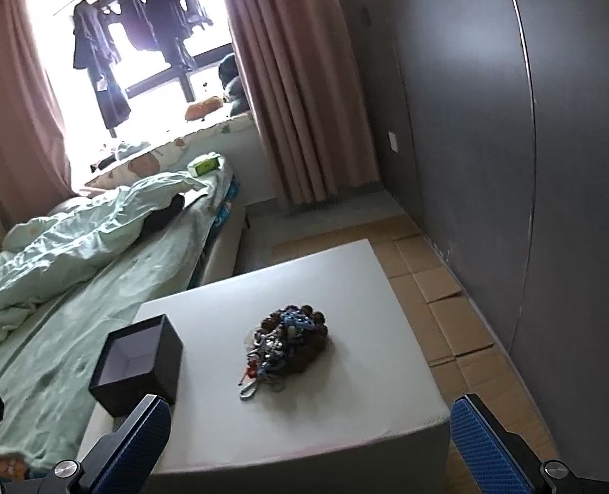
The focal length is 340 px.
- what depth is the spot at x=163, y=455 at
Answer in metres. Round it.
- The depth is 0.28 m.
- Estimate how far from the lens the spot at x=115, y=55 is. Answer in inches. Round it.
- The depth is 79 in.
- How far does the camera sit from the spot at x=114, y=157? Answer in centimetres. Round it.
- About 219 cm.
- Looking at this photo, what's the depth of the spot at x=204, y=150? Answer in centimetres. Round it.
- Its depth is about 184 cm.
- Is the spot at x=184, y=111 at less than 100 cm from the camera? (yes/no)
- no
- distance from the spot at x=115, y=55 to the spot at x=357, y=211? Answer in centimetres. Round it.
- roughly 222 cm
